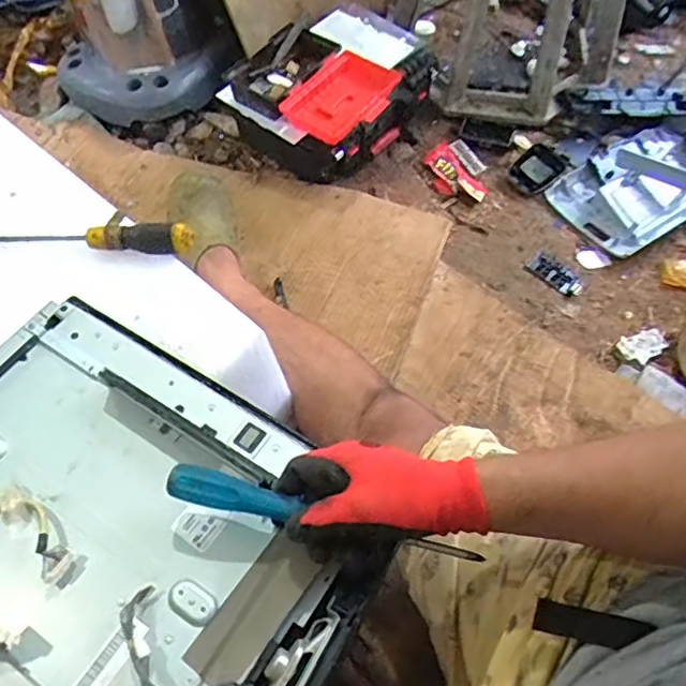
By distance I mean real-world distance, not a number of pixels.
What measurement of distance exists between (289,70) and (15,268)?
65.3 centimetres

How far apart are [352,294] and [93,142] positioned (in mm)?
657

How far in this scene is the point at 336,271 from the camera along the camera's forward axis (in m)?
1.051

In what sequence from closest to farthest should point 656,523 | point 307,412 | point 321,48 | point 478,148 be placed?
point 656,523 < point 307,412 < point 321,48 < point 478,148

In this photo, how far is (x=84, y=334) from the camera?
0.611 meters

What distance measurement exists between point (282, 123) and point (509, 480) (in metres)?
0.820

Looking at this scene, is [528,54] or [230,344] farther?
[528,54]

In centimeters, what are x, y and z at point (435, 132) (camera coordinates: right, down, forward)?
(18.7, -42.6, 124.7)

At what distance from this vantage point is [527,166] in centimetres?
123.5

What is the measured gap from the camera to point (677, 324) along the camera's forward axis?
105.6 cm

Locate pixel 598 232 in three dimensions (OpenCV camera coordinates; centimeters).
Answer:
(48.9, -21.2, 118.1)

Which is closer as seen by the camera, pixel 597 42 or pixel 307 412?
pixel 307 412

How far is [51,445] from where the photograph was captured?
0.546 metres

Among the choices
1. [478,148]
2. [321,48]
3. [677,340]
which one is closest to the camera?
[677,340]

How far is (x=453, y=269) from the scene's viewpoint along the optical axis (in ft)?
3.578

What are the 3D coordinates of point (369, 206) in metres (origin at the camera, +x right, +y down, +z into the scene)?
(0.049, -0.254, 1.147)

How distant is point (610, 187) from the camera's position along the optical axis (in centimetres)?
119.9

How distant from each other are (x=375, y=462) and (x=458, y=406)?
1.645ft

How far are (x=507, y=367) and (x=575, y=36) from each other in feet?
2.625

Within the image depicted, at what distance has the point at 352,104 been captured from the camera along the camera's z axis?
3.465 feet

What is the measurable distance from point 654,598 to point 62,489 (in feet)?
1.578

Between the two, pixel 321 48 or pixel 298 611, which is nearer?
pixel 298 611

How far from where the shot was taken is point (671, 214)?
121.9cm
